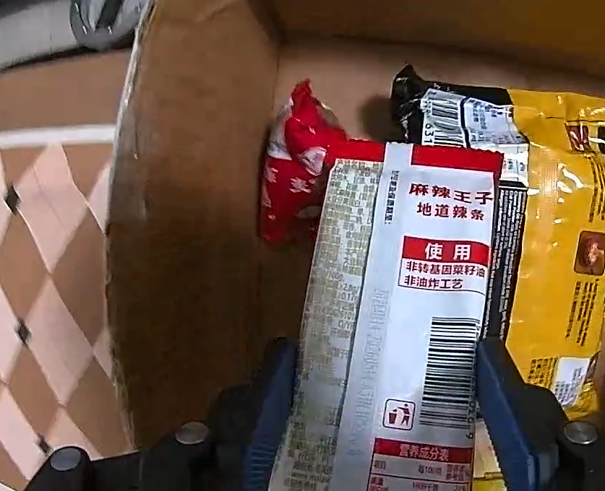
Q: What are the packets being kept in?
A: They are inside an open brown cardboard box.
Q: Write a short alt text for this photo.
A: A gripper holds a snack packet over a box containing other colourful packages.
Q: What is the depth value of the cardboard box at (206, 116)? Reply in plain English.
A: About 13.4 cm.
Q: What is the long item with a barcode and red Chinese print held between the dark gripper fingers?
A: It is a packet of spicy strips (latiao), shown from the back.
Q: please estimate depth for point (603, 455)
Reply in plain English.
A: It's roughly 5.9 cm from the lens.
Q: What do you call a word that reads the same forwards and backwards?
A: A palindrome
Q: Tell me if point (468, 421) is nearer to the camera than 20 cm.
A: yes
